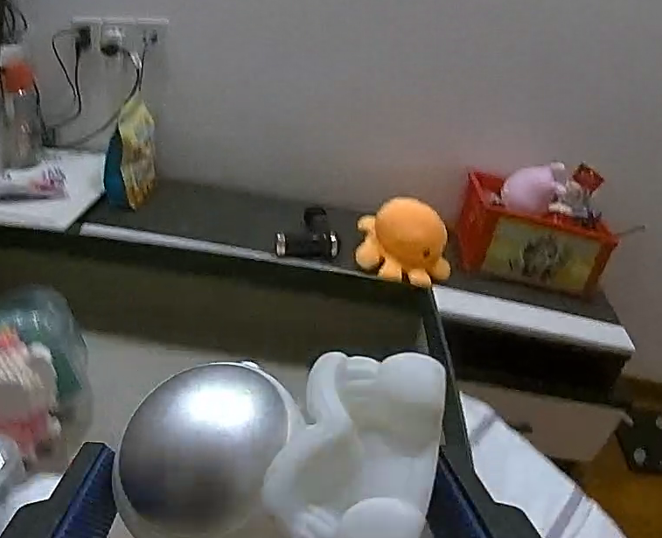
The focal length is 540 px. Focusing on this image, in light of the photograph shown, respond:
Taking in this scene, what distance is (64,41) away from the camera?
3.599ft

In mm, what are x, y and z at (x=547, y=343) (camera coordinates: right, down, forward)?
(429, 137, 996)

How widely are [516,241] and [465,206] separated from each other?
0.172m

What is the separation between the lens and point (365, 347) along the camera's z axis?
31.1 cm

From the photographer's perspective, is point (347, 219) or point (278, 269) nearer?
point (278, 269)

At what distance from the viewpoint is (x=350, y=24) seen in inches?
42.83

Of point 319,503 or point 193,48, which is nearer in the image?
point 319,503

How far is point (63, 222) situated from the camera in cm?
94.2

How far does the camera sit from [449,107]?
3.833ft

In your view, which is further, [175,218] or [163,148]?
[163,148]

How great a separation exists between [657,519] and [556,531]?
1239 mm

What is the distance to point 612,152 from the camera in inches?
46.73

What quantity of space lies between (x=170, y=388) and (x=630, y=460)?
1.508 meters

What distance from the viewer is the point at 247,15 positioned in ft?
3.556

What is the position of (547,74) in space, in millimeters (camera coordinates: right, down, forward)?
(503, -447, 1112)

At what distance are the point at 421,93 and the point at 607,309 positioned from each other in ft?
2.082

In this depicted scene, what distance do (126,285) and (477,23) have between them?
1046mm

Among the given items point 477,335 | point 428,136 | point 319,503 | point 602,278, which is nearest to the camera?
point 319,503

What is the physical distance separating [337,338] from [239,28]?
0.996 m

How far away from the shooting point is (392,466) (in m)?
0.085

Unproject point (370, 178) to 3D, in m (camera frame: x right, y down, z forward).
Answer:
(0.094, -0.214, 1.261)

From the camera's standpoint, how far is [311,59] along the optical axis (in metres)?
1.131

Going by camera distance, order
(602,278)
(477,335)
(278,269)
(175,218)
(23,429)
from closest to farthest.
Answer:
(23,429)
(278,269)
(477,335)
(175,218)
(602,278)
